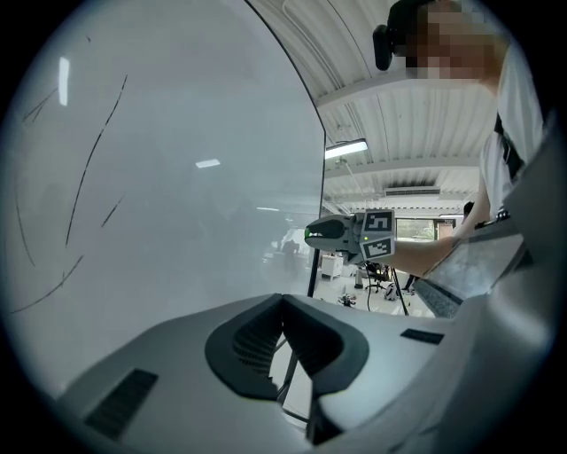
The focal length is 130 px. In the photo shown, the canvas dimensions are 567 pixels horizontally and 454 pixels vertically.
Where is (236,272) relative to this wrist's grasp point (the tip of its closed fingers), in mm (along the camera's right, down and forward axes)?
(-84, 24, 96)

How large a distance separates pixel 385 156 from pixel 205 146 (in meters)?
3.166

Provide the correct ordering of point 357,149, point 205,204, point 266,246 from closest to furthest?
point 205,204, point 266,246, point 357,149

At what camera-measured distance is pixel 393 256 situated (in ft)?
0.825

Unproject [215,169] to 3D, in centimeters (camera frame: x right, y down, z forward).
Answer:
(-9.0, -7.4, 16.0)

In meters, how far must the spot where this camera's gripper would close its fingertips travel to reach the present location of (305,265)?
0.368

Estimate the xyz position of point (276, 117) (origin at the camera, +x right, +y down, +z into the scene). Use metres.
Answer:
(-0.015, -0.253, 0.263)

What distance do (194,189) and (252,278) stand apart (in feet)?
0.588

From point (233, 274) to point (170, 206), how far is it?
0.134 meters

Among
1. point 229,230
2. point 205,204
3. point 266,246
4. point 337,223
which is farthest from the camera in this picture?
point 337,223

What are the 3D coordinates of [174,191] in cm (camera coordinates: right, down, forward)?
(-11.7, -3.7, 11.9)

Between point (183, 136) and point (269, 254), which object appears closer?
point (183, 136)

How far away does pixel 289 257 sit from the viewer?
35.7cm

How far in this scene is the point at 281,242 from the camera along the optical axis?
31.8 centimetres

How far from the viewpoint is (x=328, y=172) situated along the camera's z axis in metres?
3.068

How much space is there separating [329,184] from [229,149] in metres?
3.849

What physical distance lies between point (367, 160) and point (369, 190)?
4.752 feet

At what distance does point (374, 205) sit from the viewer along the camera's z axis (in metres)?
4.240

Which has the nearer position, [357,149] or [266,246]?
[266,246]

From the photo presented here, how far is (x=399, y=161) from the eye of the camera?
80.78 inches

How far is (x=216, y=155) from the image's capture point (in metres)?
0.158

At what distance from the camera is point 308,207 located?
452mm

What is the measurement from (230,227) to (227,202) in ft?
0.121

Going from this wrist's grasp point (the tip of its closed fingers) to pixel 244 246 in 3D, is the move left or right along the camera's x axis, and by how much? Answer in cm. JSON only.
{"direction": "left", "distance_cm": 7.4}

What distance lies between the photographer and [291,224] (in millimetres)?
356

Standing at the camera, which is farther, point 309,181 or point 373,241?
point 309,181

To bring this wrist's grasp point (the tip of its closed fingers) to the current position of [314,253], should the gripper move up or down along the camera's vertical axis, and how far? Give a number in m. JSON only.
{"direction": "down", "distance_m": 0.060}
